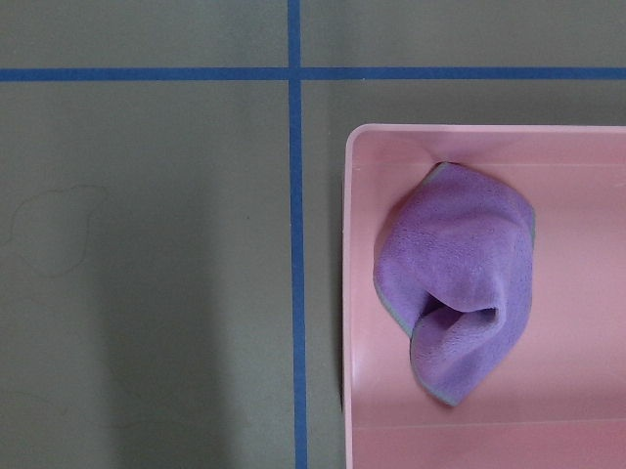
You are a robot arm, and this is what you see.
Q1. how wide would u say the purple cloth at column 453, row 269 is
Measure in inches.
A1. I'd estimate 5.4 in.

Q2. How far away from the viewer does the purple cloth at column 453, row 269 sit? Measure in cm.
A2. Close to 30.9 cm.

